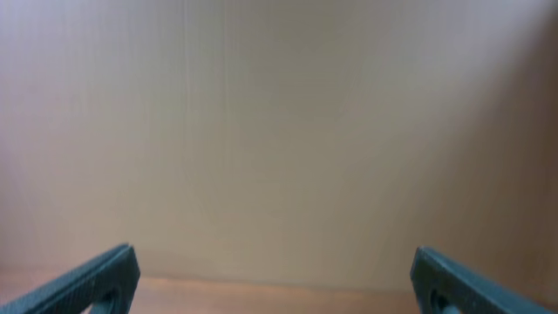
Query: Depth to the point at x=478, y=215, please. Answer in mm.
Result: About 625 mm from the camera.
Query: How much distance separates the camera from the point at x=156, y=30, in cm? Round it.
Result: It's roughly 62 cm from the lens.
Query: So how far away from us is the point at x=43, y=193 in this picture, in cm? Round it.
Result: Around 73 cm.
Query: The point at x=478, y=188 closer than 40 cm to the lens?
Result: no
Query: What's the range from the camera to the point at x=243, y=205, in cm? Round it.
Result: Depth: 68 cm.
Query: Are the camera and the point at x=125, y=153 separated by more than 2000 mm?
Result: no
